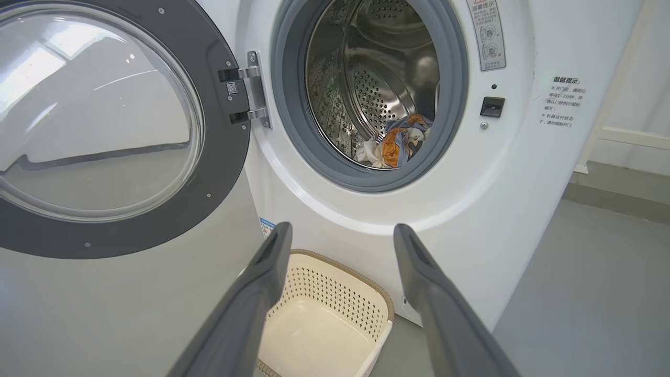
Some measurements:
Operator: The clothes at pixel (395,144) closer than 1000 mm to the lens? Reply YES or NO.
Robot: YES
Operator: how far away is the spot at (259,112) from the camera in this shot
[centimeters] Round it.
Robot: Depth: 49 cm.
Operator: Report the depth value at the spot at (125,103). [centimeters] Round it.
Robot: Roughly 35 cm.
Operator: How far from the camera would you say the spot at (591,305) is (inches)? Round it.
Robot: Estimated at 22 in.
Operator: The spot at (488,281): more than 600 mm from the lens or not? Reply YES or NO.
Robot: NO
